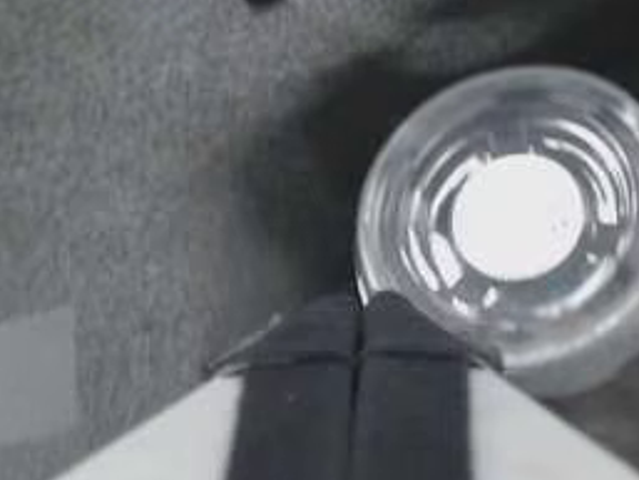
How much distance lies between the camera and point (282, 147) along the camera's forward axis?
10.49 inches

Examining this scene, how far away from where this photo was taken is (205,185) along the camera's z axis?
0.880 ft

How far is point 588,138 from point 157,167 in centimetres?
8.6

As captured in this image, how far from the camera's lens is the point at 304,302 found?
253 millimetres

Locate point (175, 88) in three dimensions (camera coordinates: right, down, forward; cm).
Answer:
(-2.5, -2.6, 27.8)

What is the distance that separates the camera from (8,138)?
0.28m

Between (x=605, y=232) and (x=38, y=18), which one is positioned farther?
(x=38, y=18)

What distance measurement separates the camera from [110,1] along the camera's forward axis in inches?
11.45

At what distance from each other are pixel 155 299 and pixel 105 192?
0.02 metres

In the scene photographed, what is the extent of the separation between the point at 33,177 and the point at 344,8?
0.202 feet

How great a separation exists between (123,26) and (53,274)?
1.91 inches

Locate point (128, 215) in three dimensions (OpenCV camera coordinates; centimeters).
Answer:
(-3.2, -0.4, 27.0)

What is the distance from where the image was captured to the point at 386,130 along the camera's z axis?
0.859 ft

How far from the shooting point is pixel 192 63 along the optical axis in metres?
0.28

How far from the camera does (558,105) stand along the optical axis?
0.22m

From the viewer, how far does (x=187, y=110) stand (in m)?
0.28

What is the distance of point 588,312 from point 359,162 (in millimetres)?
63

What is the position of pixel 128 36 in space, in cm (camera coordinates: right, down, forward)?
(-3.4, -3.6, 28.6)
